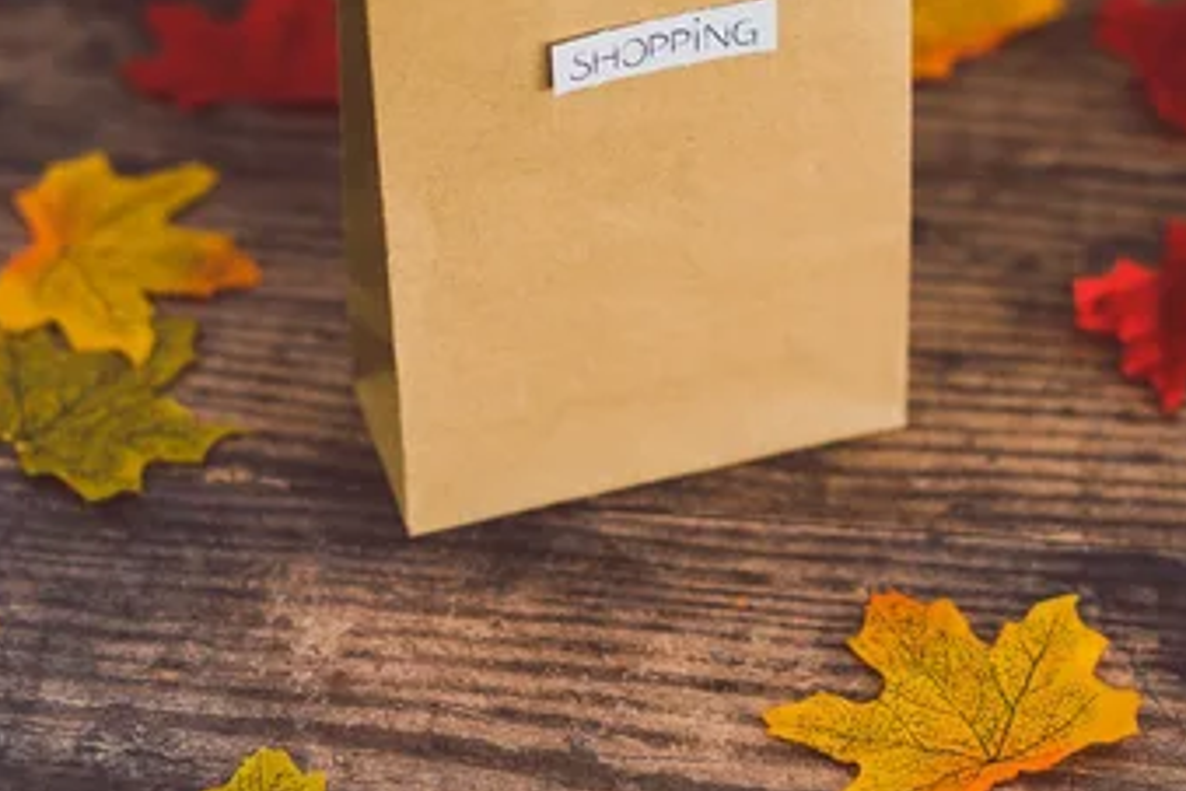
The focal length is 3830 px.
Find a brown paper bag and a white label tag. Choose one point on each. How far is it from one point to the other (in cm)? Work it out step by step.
Brown paper bag: pixel (634, 176), depth: about 75.5 cm
White label tag: pixel (666, 43), depth: about 74.2 cm
Difference in the image plane: about 2.7 cm
Depth difference = 75.5 - 74.2 = 1.3 cm
Straight-line distance = sqrt(difference in the image plane^2 + depth difference^2) = sqrt(2.7^2 + 1.3^2) = 3.0 cm
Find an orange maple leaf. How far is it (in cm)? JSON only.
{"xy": [960, 708], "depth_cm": 74.4}
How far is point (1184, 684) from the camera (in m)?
0.754
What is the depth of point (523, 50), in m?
0.733
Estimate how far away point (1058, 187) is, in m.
0.893
